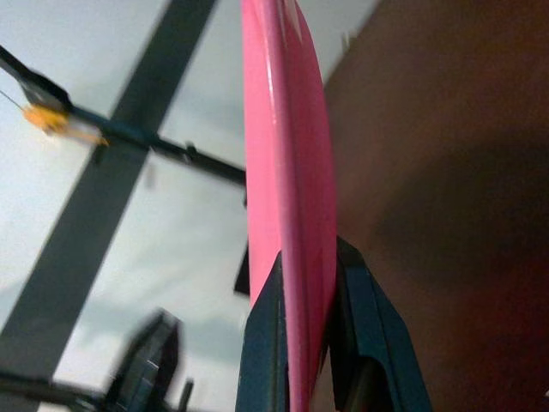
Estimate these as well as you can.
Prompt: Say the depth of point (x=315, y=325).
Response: 0.067 metres

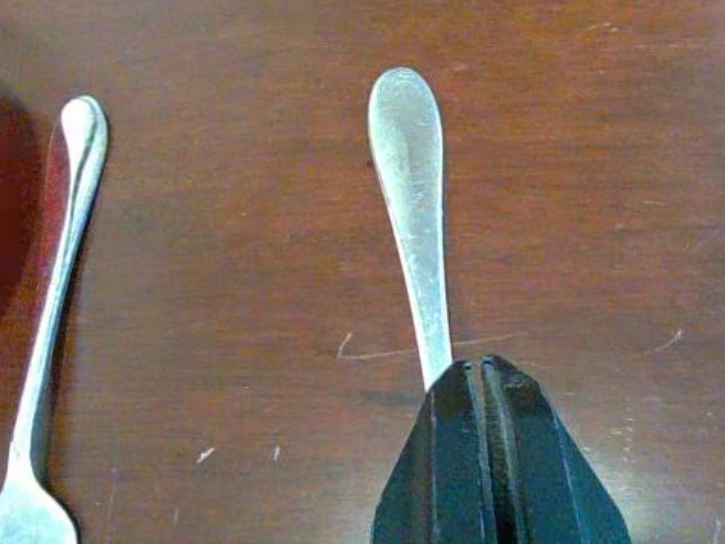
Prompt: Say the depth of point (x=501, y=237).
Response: 0.144 metres

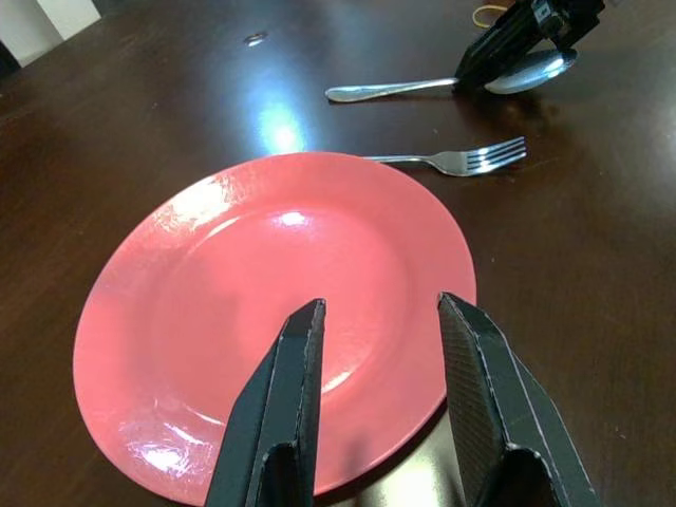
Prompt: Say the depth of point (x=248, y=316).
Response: 0.238 metres

